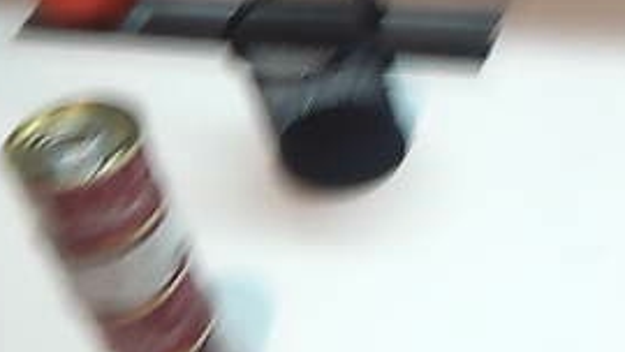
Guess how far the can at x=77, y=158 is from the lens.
39.4 cm.
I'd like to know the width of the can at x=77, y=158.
4.3 cm.
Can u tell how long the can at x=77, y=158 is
6.3 cm.
